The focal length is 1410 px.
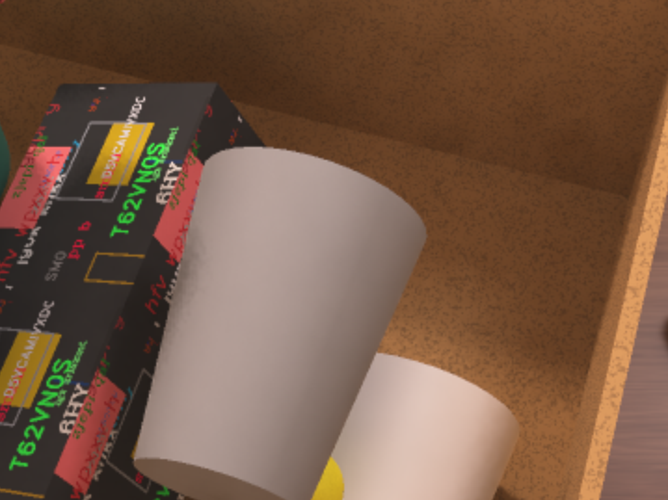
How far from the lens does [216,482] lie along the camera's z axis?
407 mm

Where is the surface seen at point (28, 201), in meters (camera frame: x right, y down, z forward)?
(-0.113, -0.018, 0.524)

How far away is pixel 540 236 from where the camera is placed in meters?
0.588

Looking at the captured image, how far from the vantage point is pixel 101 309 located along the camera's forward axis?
0.479 m

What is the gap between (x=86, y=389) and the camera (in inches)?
18.23

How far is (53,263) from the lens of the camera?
1.644 feet

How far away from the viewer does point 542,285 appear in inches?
22.74

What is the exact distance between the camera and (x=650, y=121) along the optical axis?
0.543 metres

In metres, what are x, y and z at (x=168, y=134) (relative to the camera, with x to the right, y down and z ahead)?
(-0.060, -0.042, 0.512)

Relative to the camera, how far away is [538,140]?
0.578 meters

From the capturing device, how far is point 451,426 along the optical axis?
0.471 metres
